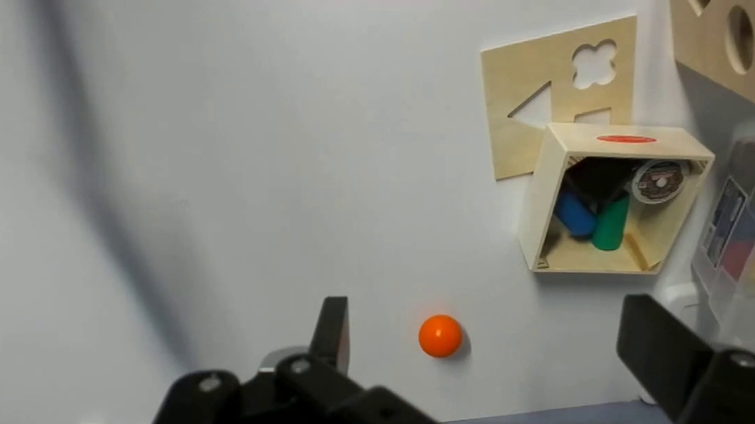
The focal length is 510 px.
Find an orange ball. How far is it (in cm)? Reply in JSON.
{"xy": [440, 337], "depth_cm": 57.8}
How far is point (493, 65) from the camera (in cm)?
44.0
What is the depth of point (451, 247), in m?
0.552
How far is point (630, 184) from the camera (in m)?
0.471
